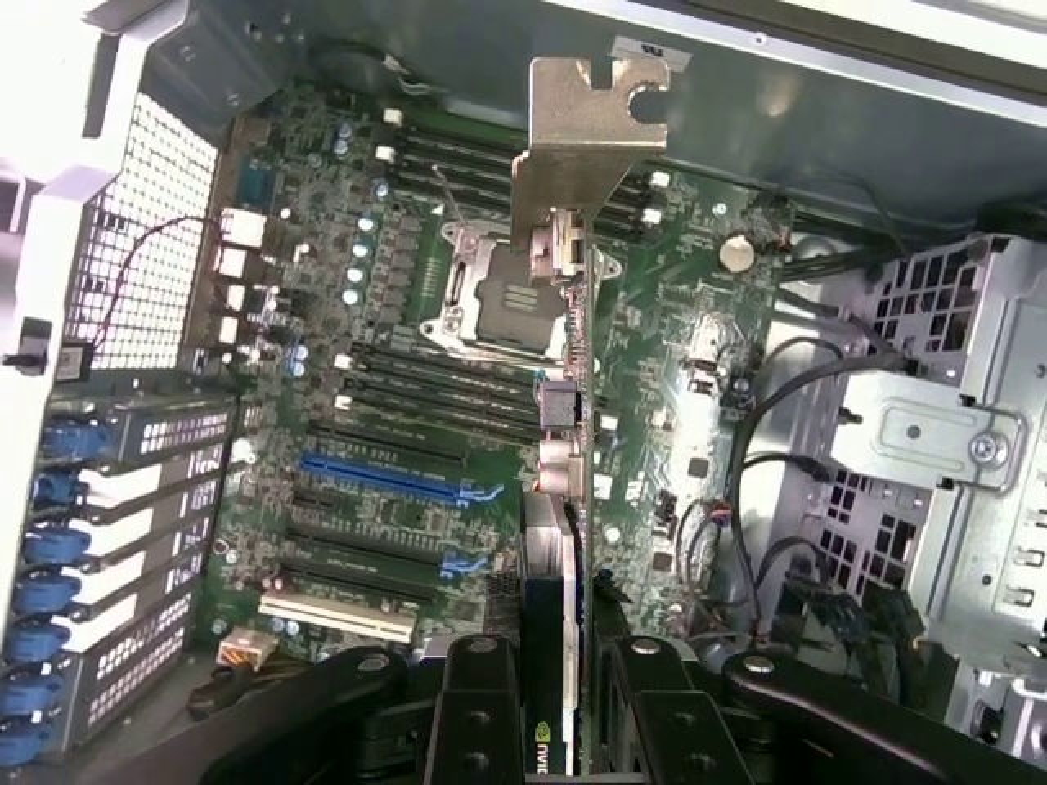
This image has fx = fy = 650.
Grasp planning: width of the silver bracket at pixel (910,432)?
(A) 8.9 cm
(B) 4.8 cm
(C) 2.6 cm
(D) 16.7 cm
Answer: B
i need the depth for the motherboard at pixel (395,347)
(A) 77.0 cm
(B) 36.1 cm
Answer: B
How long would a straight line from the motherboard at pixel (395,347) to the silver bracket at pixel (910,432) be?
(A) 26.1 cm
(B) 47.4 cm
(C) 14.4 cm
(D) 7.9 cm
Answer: A
